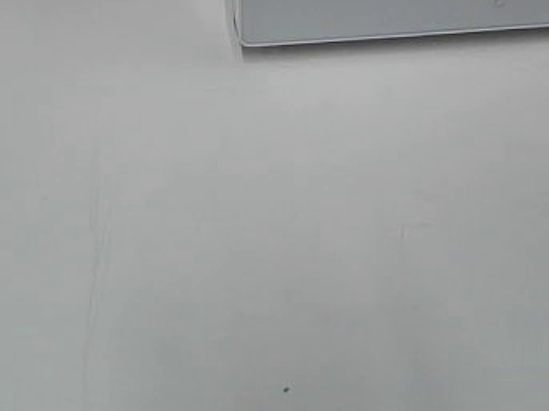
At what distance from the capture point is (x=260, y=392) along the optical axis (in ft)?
1.270

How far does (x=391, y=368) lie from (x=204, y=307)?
99 mm

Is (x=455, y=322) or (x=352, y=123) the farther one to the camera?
(x=352, y=123)

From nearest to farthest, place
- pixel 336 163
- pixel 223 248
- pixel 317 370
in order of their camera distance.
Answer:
1. pixel 317 370
2. pixel 223 248
3. pixel 336 163

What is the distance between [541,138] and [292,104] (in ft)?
0.507

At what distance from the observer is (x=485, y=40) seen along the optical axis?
53.8cm

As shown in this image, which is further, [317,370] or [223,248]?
[223,248]

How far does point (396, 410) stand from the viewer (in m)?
0.383

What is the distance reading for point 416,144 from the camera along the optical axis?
0.481 meters

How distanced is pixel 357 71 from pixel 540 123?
4.70 inches

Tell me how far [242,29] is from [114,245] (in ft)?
0.534

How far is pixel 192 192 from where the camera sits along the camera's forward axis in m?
0.458

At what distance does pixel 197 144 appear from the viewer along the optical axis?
48.0 centimetres

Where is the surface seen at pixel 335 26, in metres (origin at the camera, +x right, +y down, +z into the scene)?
(0.040, -0.116, 0.505)

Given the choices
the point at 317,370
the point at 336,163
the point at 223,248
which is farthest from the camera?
the point at 336,163

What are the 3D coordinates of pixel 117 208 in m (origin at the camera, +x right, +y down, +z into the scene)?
(-0.089, 0.002, 0.451)

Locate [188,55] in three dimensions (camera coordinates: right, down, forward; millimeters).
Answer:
(-59, -102, 528)

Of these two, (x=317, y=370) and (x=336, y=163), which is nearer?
(x=317, y=370)

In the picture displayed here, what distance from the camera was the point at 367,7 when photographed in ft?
1.628

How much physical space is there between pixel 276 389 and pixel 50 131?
0.216 meters

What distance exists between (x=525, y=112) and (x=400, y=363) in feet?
0.637

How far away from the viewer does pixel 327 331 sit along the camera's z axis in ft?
1.334

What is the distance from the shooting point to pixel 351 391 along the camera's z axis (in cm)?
38.8
